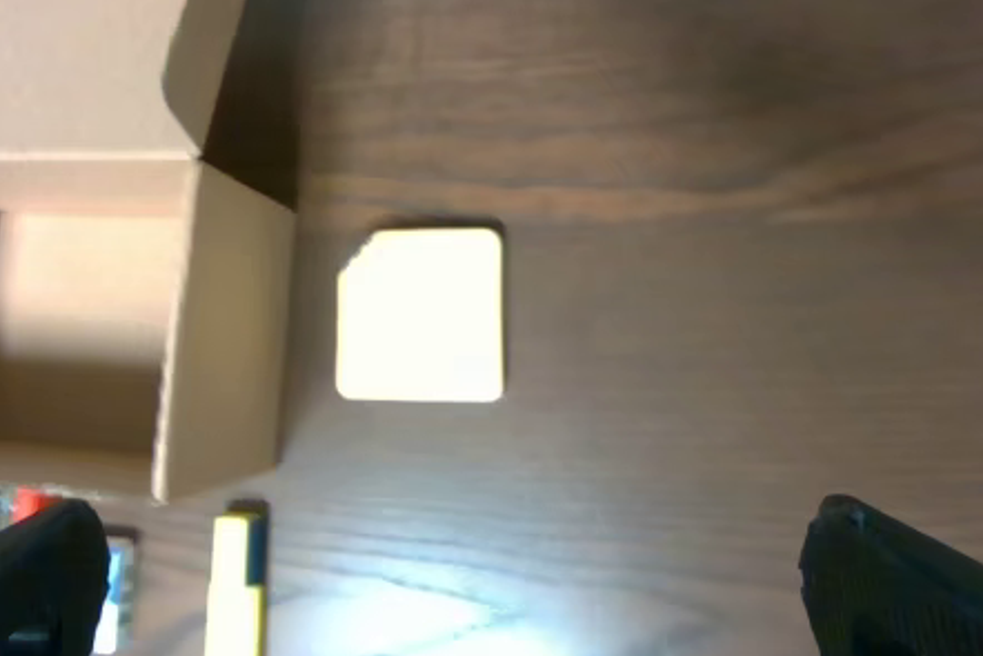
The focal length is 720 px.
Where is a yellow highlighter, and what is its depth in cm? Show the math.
Location: (239, 585)
Endpoints: (208, 598), (263, 600)
Apparent size = sqrt((263 - 208)^2 + (600 - 598)^2) = 55 px
Real size ≈ 2.9 cm
Depth = focal length * real size / apparent size = 720 * 2.9 / 55 = 38.0 cm
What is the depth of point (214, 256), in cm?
29.8
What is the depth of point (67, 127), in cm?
30.0
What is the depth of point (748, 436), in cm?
32.2
